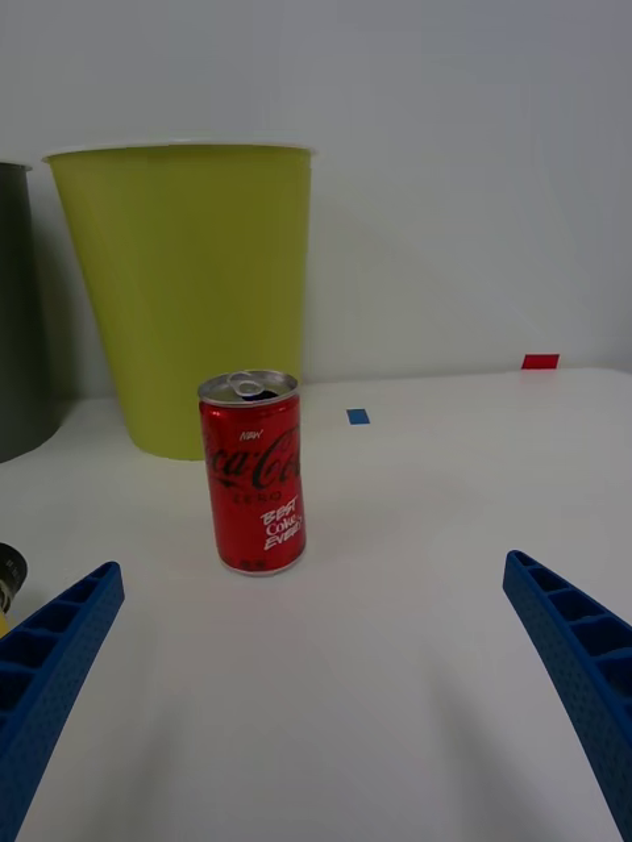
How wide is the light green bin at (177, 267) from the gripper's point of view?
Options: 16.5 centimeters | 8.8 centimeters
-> 16.5 centimeters
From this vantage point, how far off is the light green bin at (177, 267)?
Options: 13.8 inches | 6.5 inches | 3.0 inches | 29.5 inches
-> 13.8 inches
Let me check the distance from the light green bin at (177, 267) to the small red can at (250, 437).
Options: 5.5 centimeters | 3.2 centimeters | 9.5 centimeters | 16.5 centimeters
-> 16.5 centimeters
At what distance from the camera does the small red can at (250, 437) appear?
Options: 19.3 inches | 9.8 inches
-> 9.8 inches
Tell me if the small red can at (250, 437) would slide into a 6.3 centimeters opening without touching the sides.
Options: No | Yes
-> Yes
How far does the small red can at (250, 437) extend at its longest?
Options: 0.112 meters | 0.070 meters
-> 0.112 meters
